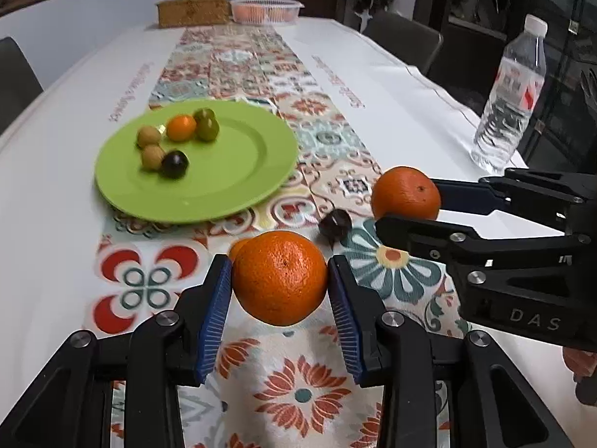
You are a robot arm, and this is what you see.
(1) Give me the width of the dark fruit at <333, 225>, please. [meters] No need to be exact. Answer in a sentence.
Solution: The physical width of the dark fruit at <333, 225> comes out to 0.03 meters.
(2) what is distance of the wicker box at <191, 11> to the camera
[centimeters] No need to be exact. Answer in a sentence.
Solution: The wicker box at <191, 11> appears at a camera distance of 88 centimeters.
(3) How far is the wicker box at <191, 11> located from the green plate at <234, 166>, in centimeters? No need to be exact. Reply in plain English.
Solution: Straight-line distance, the wicker box at <191, 11> to the green plate at <234, 166>: 85 centimeters.
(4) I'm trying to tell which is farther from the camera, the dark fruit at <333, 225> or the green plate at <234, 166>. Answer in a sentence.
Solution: Of the pair the dark fruit at <333, 225> and the green plate at <234, 166>, the one farther out is the green plate.
